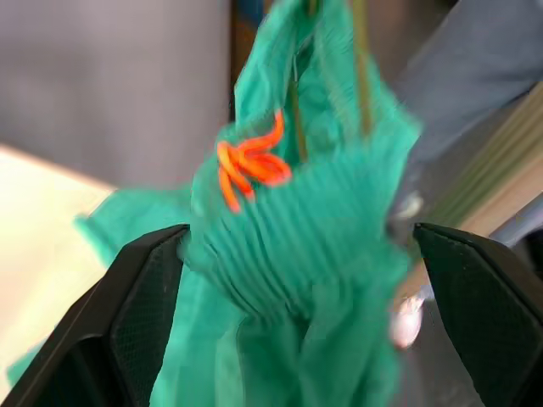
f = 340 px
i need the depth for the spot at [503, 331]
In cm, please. 6.8
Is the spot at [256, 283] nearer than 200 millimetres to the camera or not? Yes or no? yes
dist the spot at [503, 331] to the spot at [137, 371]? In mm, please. 76
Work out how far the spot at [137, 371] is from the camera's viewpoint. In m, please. 0.069
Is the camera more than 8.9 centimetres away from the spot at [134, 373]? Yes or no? no
